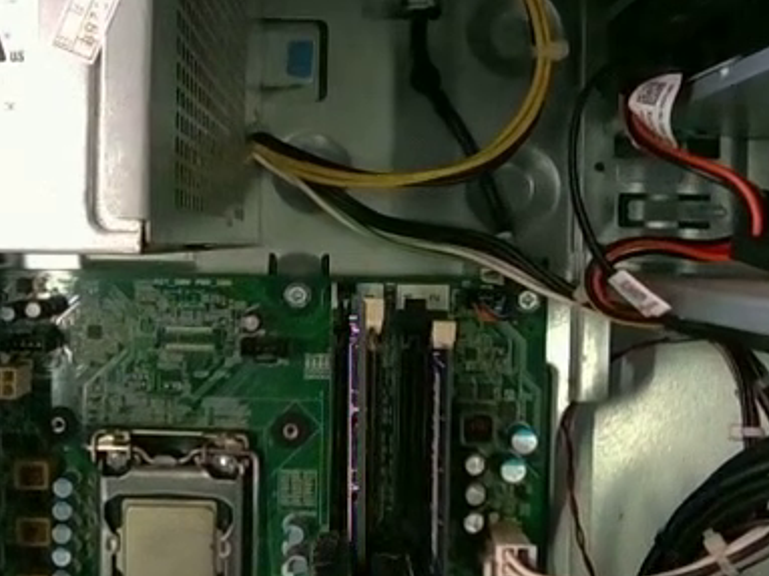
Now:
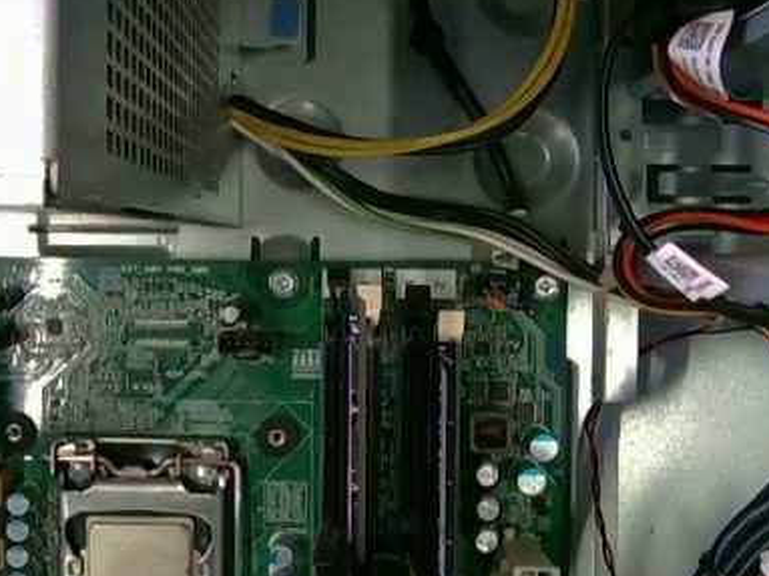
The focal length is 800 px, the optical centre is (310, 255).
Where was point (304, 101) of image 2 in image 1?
[316, 134]
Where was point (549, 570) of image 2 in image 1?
[527, 548]
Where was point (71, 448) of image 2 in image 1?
[109, 439]
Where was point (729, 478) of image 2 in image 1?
[690, 470]
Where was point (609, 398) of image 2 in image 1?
[583, 398]
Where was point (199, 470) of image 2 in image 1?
[222, 459]
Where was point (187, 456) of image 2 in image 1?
[211, 447]
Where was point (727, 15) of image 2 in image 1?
[677, 77]
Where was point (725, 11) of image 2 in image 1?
[675, 74]
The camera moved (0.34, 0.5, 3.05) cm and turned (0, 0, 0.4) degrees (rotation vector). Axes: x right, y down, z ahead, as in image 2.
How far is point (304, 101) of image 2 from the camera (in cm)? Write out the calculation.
In image 1: (316, 134)
Lens distortion: small
Corrected for the turn = (316, 134) rotated by (0, 0, -0.4) degrees = (315, 134)
Shift in y = 134 - 101 = 33 px
Pixels from centre = 134 - 255 = -121 px
Depth = (focal length · move down - pixels from centre · move ahead) / shift = (800 · 0.5 - (-121) · 3.05) / 33 = (400 - (-369.05)) / 33 = 769.05 / 33 = 23.3 cm
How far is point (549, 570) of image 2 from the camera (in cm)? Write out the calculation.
In image 1: (527, 548)
Lens distortion: small
Corrected for the turn = (527, 548) rotated by (0, 0, -0.4) degrees = (529, 546)
Shift in y = 546 - 570 = -24 px
Pixels from centre = 546 - 255 = 291 px
Depth = (focal length · move down - pixels from centre · move ahead) / shift = (800 · 0.5 - 291 · 3.05) / (-24) = (400 - 887.55) / (-24) = -487.55 / (-24) = 20.3 cm
